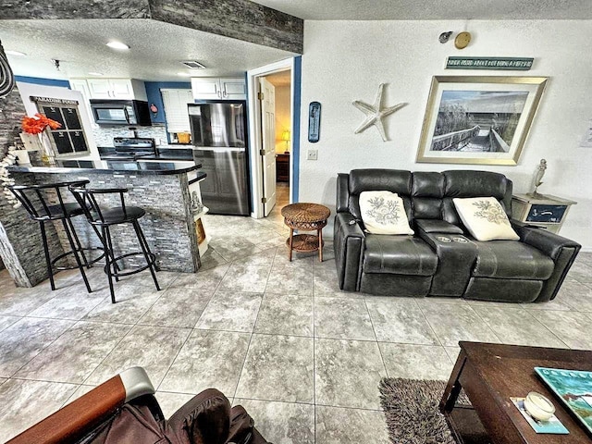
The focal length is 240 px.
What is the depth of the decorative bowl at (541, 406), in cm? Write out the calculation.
Edge pixels: (524, 407), (554, 407)
True size ≈ 10.8 cm
Apparent size = 554 − 524 = 30 px
Distance from the camera = focal length × true size ÷ apparent size = 240 × 10.8 ÷ 30 = 86.4 cm
